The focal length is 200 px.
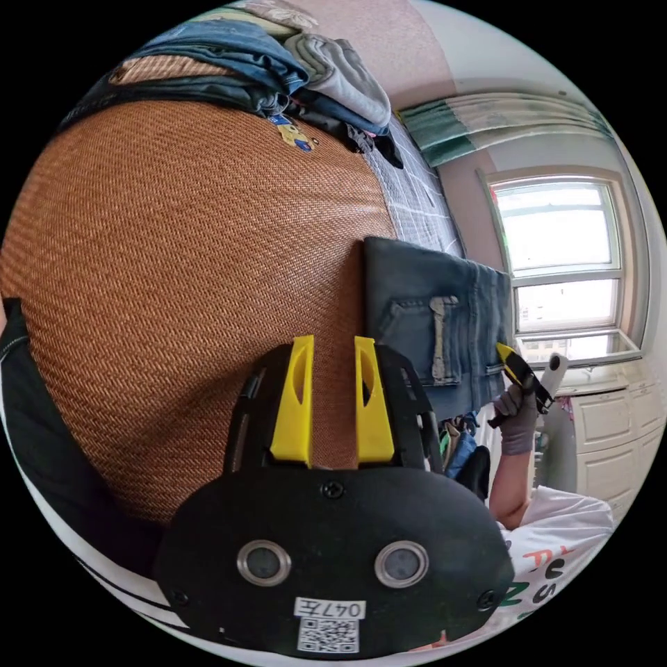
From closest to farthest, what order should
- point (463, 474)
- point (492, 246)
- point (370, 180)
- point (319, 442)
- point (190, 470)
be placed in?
point (190, 470) < point (319, 442) < point (370, 180) < point (463, 474) < point (492, 246)

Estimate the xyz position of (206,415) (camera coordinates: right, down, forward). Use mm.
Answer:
(-158, 90, 195)

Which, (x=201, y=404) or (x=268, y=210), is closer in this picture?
(x=201, y=404)

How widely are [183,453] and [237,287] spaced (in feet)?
0.725

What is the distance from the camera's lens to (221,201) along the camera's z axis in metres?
0.206

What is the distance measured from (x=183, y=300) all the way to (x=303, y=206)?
278 millimetres

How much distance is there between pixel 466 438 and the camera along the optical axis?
1.015 meters

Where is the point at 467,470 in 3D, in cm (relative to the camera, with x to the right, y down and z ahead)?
(78.6, 77.0, 85.2)

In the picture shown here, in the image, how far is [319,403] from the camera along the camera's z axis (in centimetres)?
34.5

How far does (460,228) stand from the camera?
2.142 meters

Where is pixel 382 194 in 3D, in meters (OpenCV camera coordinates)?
(0.168, -0.534, 0.581)

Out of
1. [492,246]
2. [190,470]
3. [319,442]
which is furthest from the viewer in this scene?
[492,246]

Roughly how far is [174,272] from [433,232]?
1433mm

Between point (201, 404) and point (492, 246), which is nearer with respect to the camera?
point (201, 404)

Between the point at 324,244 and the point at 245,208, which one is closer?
the point at 245,208

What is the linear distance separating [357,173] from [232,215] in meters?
0.465

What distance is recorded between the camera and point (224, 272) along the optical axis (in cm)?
22.0

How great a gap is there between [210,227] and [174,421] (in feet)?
0.800

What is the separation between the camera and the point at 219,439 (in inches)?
8.02

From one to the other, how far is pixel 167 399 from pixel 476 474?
4.611 feet

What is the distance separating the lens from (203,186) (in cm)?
18.2

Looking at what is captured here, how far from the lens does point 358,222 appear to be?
17.93 inches

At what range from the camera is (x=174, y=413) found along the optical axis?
0.165 meters
